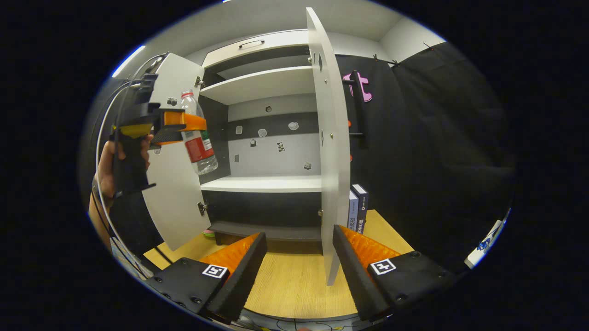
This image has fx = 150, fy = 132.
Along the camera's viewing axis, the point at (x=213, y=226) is 22.0 inches out.
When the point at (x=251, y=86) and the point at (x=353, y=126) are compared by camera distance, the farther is the point at (x=353, y=126).
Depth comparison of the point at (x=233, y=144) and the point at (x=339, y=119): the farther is the point at (x=233, y=144).
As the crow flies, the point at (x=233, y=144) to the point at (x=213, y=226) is 19.3 inches.
